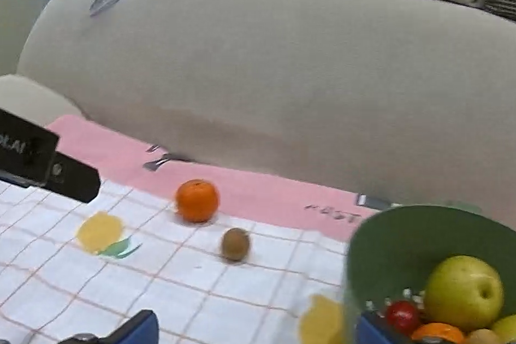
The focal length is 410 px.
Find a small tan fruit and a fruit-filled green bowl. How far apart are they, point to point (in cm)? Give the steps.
Small tan fruit: at (236, 240), depth ≈ 35.7 cm
Fruit-filled green bowl: at (396, 248), depth ≈ 30.8 cm
Offset across the image ≈ 12.8 cm
Depth offset = 35.7 − 30.8 = 4.9 cm
Total distance = √(offset across the image² + depth offset²) = √(12.8² + 4.9²) = 13.7 cm
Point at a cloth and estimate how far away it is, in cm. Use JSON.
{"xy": [26, 267], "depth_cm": 33.4}
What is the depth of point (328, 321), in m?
0.311
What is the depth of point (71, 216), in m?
0.405
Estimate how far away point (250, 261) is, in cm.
36.6
